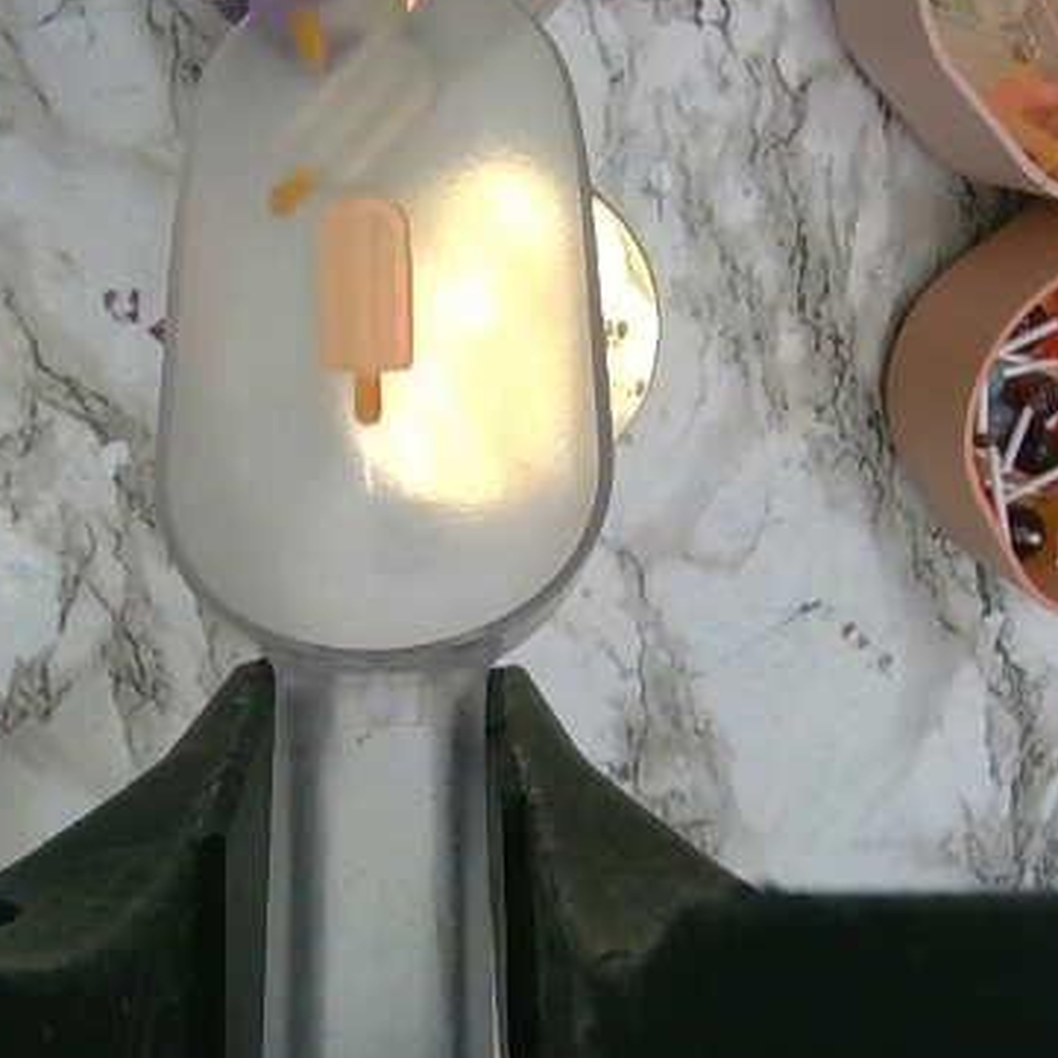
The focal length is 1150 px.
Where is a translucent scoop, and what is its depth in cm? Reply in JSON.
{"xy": [394, 549], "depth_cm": 13.2}
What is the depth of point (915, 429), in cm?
29.5
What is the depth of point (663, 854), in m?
0.08
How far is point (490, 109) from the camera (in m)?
0.14
